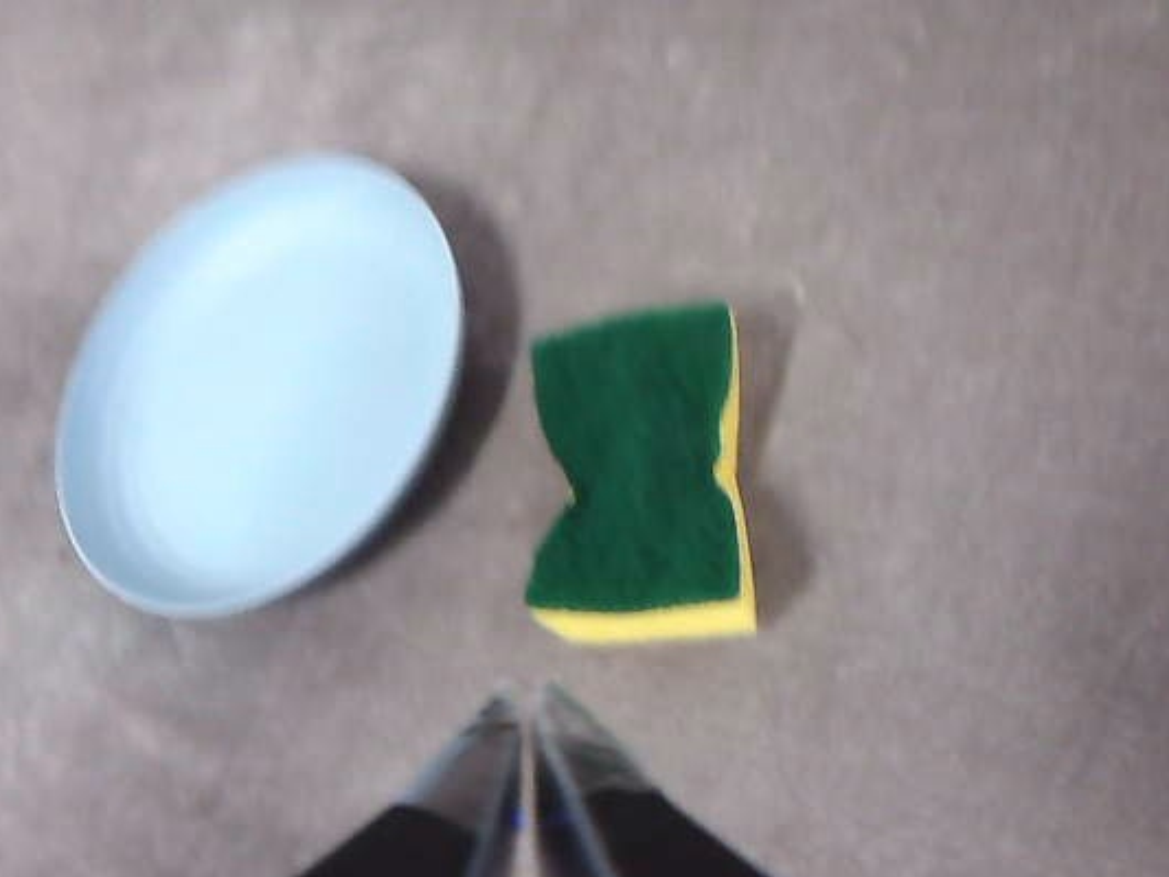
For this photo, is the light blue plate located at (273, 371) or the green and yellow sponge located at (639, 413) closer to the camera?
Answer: the green and yellow sponge
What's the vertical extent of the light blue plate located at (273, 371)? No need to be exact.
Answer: around 1 in
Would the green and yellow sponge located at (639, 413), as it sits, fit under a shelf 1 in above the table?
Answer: no
